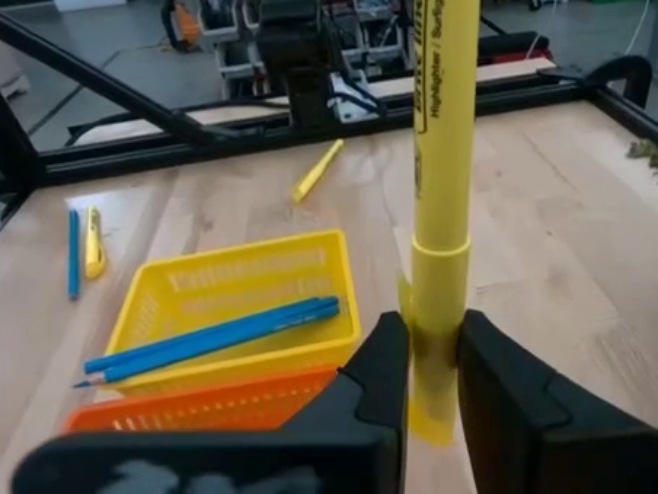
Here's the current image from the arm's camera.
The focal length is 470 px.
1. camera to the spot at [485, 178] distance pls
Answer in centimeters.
~48.0 centimeters.
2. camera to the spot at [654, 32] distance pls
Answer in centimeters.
~251.7 centimeters.
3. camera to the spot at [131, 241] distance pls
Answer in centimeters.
~49.6 centimeters.
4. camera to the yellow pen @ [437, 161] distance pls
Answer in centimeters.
~8.2 centimeters.
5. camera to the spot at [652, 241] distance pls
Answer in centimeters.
~36.5 centimeters.
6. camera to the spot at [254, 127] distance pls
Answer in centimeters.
~63.5 centimeters.
